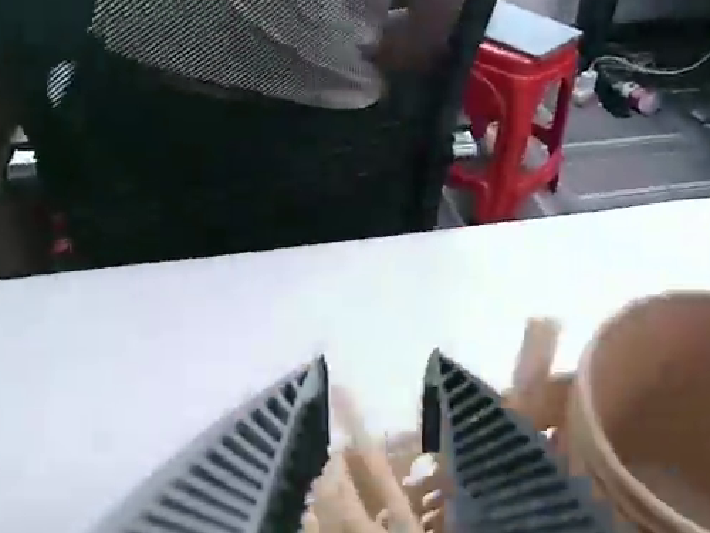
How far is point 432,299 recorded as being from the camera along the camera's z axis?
397 millimetres

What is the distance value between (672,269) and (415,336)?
0.18m

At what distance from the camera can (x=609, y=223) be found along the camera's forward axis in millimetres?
448

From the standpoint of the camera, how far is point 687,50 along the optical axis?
1922 millimetres

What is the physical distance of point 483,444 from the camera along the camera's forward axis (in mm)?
98

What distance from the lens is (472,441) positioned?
0.10 meters

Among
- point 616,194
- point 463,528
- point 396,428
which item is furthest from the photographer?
point 616,194

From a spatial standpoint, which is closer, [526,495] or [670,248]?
[526,495]

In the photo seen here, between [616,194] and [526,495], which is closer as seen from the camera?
[526,495]

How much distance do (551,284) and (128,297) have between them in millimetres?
260

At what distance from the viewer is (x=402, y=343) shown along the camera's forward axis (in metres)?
0.38

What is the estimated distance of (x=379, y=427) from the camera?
0.34 meters

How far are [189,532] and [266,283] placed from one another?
31.3 centimetres

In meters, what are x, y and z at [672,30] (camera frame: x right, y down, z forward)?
(0.946, -0.703, 1.915)

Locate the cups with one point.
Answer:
(706, 427)

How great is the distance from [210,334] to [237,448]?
27.9 centimetres

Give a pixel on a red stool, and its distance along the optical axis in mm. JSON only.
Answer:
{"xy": [514, 114], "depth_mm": 1231}

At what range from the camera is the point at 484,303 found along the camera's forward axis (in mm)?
399

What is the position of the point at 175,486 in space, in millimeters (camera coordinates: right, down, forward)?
(-25, 30, 90)
